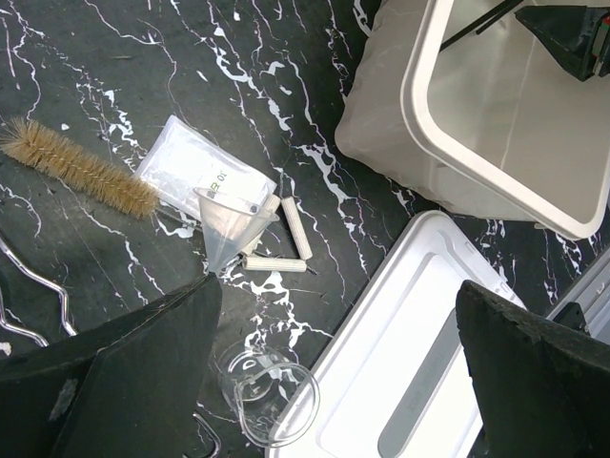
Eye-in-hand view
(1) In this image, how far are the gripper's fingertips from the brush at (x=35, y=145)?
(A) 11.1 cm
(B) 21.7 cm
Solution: B
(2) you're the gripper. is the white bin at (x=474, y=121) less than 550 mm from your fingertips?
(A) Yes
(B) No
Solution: A
